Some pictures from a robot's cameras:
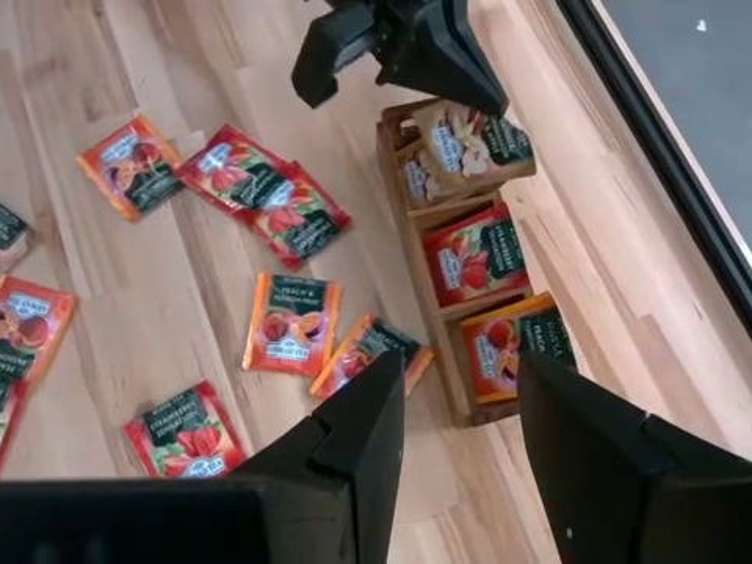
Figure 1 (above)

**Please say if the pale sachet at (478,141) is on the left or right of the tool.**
Right.

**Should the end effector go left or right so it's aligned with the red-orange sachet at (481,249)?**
Right.

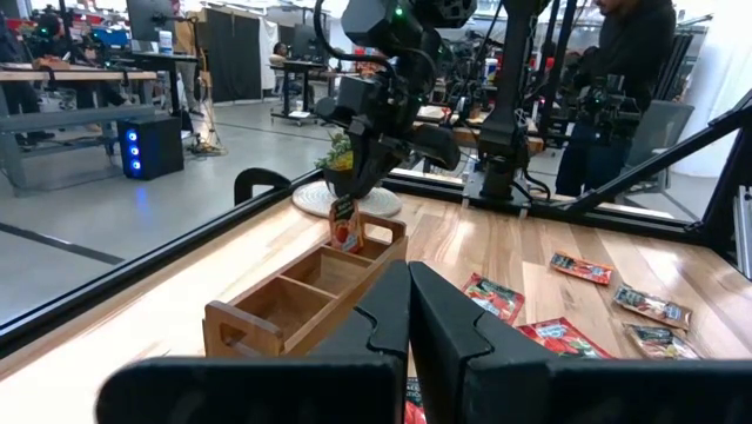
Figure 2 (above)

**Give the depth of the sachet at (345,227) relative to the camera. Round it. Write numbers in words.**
Forty-four centimetres.

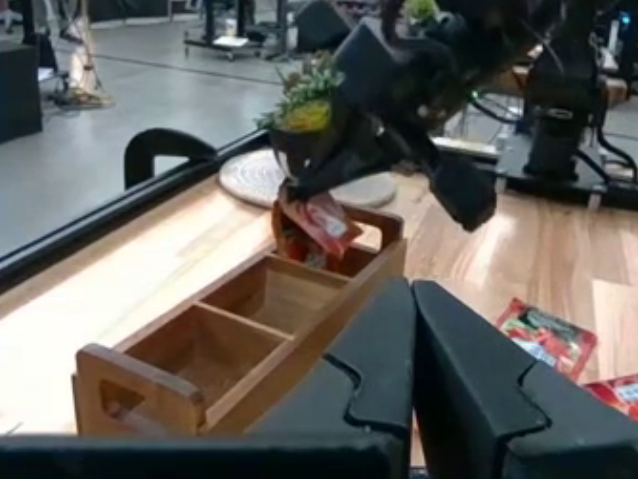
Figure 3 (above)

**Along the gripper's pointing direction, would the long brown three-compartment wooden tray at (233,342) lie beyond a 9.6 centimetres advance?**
Yep.

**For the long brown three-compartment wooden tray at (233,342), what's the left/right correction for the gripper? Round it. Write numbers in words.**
Left: nine centimetres.

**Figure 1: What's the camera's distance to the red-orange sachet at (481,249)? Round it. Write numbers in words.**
Thirty-nine centimetres.

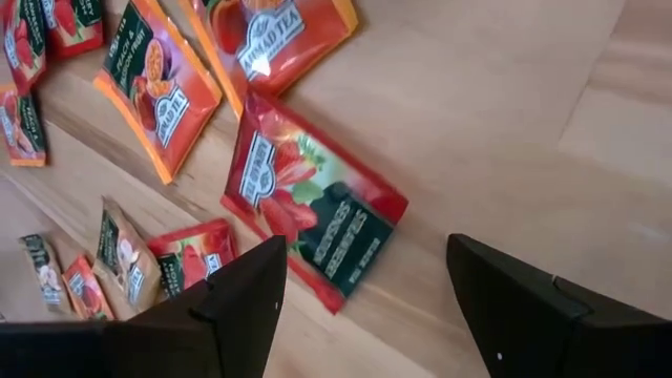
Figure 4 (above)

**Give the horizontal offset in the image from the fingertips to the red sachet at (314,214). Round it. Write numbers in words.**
Left: two centimetres.

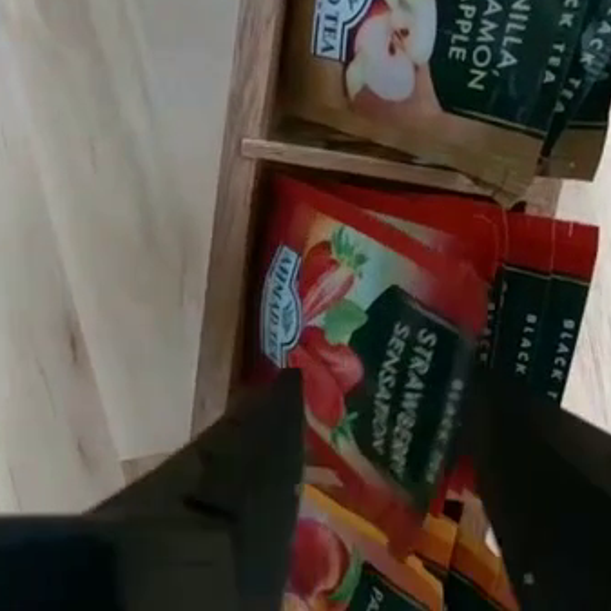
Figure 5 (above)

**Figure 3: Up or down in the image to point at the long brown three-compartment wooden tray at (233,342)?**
Down.

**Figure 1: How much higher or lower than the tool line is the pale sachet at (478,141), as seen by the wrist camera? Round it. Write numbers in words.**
Up: two centimetres.

